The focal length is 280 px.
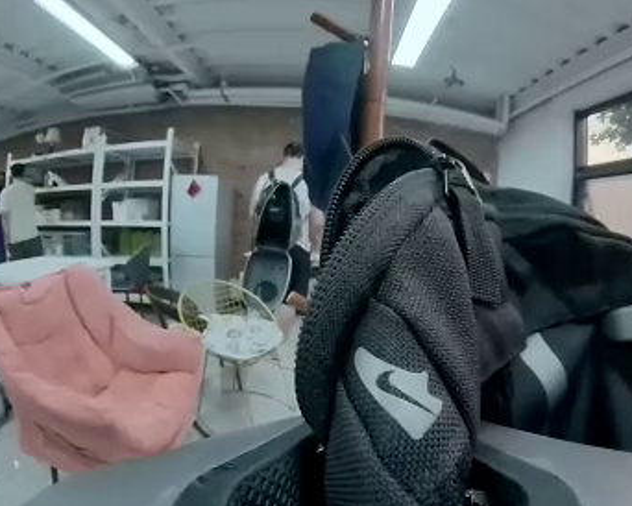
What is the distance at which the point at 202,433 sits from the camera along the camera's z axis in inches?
46.30

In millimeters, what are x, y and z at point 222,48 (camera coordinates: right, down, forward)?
(-1054, -2177, 2661)

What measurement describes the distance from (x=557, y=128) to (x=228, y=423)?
394.7 cm

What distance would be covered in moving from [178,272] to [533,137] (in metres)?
4.316

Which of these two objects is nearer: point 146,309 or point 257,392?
point 257,392

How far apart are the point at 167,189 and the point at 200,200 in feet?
1.283

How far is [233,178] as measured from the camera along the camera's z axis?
11.195 ft

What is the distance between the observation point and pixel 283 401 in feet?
5.294

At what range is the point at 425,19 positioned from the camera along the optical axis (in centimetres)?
148.8

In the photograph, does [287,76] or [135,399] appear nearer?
[135,399]

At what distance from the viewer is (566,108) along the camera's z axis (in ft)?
6.825

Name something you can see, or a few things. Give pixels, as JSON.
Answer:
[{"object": "mesh shoulder strap", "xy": [396, 362]}]

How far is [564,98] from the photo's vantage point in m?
2.078

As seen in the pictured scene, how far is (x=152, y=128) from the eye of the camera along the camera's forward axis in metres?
3.415

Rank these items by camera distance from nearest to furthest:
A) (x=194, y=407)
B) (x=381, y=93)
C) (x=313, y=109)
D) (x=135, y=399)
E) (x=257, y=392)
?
(x=313, y=109) < (x=381, y=93) < (x=135, y=399) < (x=194, y=407) < (x=257, y=392)

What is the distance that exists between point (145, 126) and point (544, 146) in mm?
4939

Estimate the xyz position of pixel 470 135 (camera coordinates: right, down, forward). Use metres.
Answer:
(1.968, -1.594, 3.201)

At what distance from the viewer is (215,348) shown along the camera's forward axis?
4.134ft
